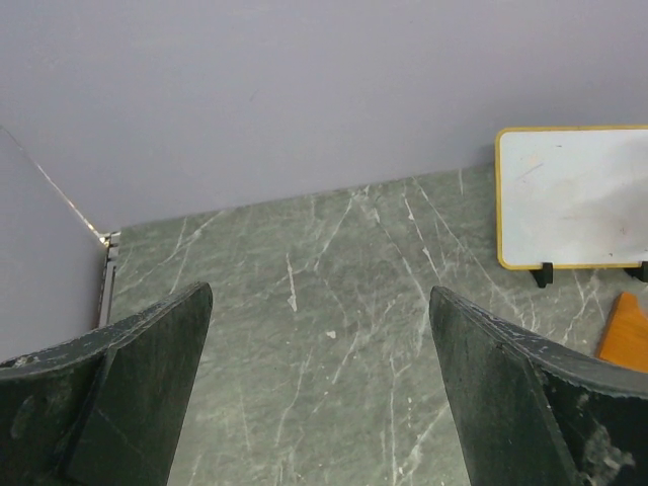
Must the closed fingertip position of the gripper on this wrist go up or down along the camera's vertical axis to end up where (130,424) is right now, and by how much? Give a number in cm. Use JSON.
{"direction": "down", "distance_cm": 2.3}

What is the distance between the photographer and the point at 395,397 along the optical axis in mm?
513

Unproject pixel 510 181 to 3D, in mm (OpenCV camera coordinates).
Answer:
(279, -95, 586)

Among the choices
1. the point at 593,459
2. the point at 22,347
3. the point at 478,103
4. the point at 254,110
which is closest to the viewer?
the point at 593,459

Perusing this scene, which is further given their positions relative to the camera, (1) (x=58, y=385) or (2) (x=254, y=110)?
(2) (x=254, y=110)

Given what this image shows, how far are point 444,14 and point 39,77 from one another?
0.502 meters

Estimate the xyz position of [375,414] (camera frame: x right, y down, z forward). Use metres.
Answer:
(0.066, 0.215, 0.501)

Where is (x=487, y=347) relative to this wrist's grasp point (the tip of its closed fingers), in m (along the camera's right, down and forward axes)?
(0.040, 0.007, -0.051)

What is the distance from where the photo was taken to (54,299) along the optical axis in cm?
53.4

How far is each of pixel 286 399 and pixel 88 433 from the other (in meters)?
0.471

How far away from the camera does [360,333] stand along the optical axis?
56.5 cm

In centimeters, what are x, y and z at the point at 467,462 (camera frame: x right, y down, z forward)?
(3.9, 5.9, 10.7)

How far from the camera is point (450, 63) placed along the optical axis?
559 millimetres

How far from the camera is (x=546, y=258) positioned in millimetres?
584

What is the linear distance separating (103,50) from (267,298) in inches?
14.99

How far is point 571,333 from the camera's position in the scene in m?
0.552

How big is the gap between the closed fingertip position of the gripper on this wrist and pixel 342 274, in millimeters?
473

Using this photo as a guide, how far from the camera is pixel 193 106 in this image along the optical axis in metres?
0.537

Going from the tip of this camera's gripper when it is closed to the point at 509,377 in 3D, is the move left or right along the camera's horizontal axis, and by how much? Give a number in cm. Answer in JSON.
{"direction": "right", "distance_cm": 3.9}

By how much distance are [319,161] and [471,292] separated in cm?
31.8

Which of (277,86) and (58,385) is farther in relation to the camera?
(277,86)

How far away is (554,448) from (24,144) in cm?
66.1

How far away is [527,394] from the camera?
0.254 ft

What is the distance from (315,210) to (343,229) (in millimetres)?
65

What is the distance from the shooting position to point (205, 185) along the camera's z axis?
2.148 feet

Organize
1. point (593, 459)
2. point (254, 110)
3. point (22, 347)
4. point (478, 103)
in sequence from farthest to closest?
point (478, 103) > point (254, 110) > point (22, 347) > point (593, 459)
